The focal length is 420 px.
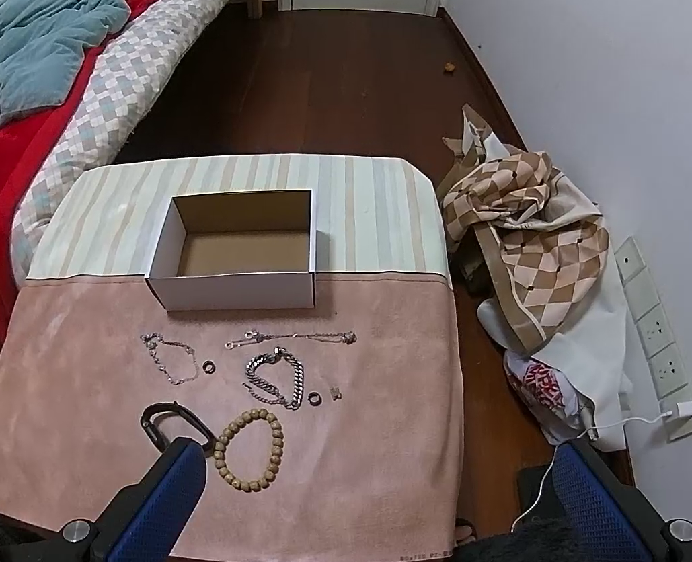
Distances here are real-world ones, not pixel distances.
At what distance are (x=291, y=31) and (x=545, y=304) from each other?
1861 mm

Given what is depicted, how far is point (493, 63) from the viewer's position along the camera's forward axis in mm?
1455

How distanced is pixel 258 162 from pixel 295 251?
0.602 ft

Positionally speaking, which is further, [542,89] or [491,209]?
[542,89]

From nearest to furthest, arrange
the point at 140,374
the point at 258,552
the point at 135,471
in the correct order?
the point at 258,552, the point at 135,471, the point at 140,374

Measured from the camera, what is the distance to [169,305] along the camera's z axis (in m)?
0.441

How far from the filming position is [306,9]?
2.058m

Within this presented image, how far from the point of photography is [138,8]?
0.958 m

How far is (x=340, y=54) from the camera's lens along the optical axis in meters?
1.695

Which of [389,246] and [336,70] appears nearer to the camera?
[389,246]

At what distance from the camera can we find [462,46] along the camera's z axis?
1770 mm

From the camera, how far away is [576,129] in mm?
932

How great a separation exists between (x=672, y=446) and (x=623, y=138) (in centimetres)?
66.4

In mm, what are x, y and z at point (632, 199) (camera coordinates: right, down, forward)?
(610, -194, 729)

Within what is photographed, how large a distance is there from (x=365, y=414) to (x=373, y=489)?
76mm

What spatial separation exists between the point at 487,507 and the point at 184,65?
2.018 m

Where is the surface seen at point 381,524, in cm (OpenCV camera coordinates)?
(3.0, 22.3, 33.3)

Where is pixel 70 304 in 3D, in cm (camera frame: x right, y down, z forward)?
(-35.7, 2.1, 44.9)

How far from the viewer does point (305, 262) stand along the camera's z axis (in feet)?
1.610

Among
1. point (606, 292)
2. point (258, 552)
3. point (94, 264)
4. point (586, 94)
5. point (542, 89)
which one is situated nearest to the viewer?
point (258, 552)

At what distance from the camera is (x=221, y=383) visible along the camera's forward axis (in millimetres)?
406

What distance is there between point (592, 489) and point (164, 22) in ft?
4.180
